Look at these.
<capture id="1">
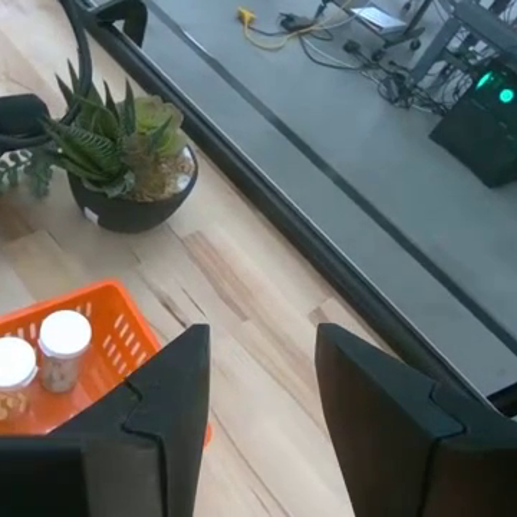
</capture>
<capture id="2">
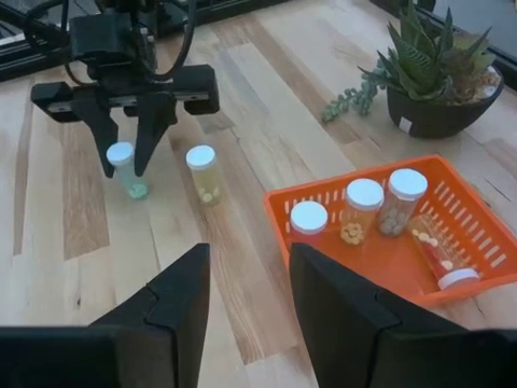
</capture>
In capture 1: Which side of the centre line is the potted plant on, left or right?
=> left
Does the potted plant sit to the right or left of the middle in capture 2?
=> right
